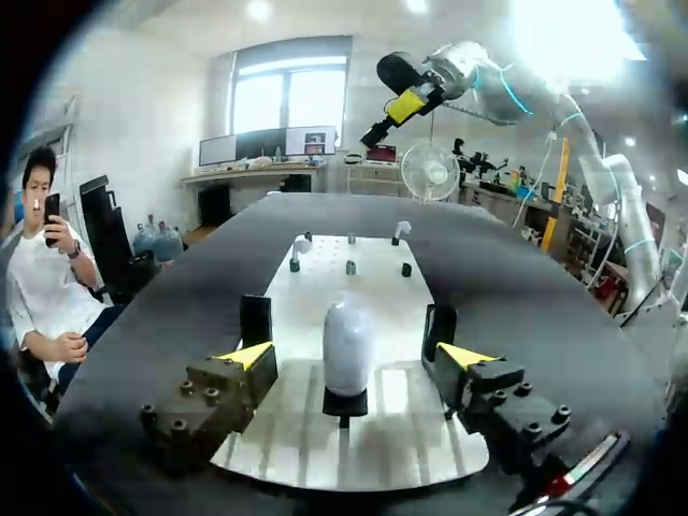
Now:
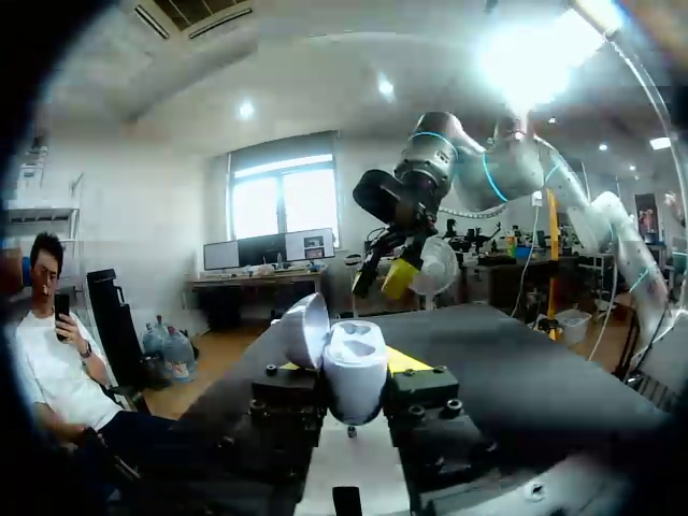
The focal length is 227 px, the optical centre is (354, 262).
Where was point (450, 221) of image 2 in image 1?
[458, 141]
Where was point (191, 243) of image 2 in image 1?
[188, 141]
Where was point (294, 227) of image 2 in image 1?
[296, 123]
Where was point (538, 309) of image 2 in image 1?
hidden
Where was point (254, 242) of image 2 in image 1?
[253, 136]
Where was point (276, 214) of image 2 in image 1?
[280, 110]
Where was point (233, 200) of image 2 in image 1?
[236, 97]
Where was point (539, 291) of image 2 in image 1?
[533, 232]
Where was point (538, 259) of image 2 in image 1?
[538, 203]
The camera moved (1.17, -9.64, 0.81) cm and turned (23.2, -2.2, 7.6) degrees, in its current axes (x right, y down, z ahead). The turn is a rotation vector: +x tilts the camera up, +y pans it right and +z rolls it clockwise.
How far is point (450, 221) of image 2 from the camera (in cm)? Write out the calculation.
Same point in image 1: (458, 141)
Lens distortion: too large to triangulate
Depth by eye ≈ 189.4 cm
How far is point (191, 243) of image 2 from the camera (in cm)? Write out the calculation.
Same point in image 1: (188, 141)
Lens distortion: too large to triangulate
Depth by eye ≈ 237.6 cm
